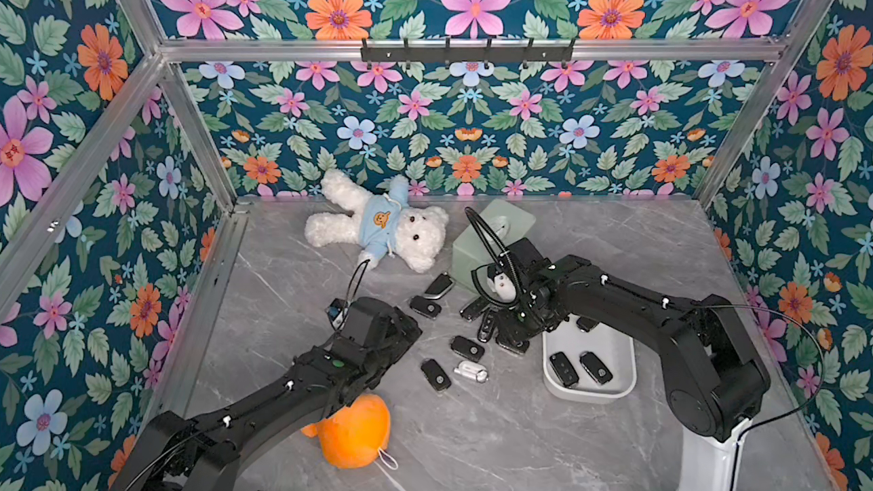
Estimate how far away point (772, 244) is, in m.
1.021
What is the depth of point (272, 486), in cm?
81.9
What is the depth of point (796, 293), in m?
0.955
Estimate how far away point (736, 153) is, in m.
1.123
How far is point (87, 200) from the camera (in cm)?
79.5
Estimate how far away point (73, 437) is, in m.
0.766
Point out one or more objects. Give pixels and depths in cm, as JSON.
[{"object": "black VW key front", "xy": [438, 380], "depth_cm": 91.9}, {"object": "black hook rail", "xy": [490, 54], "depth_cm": 93.4}, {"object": "black silver flip key", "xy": [443, 284], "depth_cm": 104.7}, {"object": "white teddy bear blue shirt", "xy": [387, 225], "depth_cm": 106.7}, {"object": "white key fob with tag", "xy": [479, 373], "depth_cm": 93.1}]
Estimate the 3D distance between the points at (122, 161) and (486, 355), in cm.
75.4
